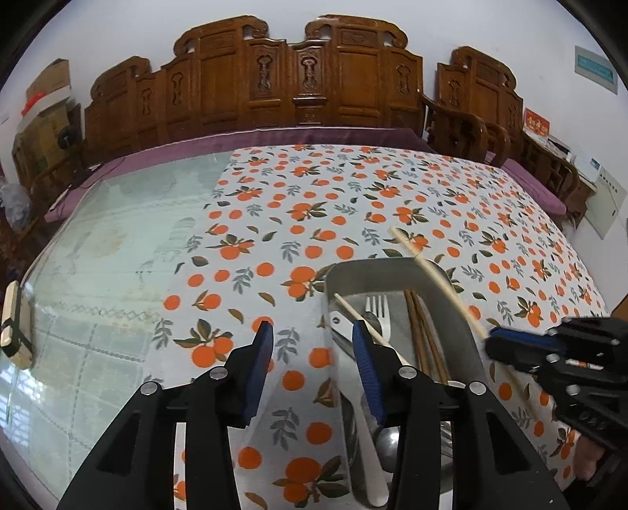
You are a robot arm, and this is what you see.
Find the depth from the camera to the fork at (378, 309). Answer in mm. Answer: Its depth is about 229 mm.
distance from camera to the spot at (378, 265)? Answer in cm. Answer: Estimated at 23.0 cm.
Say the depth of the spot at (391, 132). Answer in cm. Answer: I'd say 101.0 cm.
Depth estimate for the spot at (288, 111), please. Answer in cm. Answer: Roughly 101.5 cm from the viewpoint.
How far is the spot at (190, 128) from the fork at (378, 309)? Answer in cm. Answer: Estimated: 132.7 cm.
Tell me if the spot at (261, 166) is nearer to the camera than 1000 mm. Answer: Yes
